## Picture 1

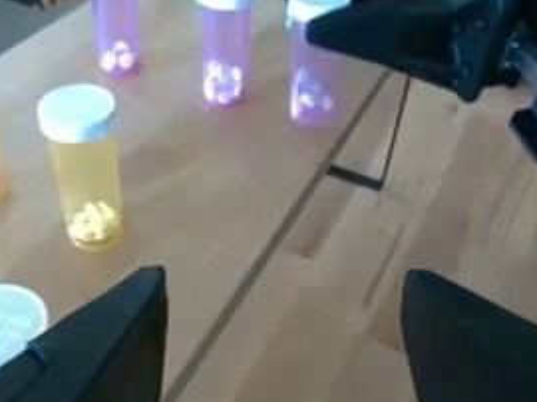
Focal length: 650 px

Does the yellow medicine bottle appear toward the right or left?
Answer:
left
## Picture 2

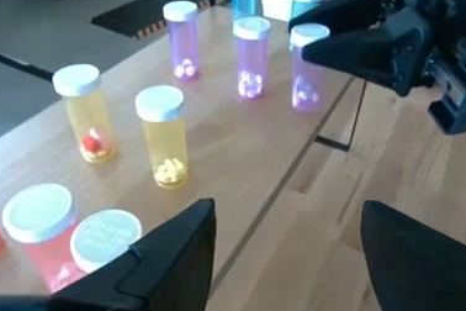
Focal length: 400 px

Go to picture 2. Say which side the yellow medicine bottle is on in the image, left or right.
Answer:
left
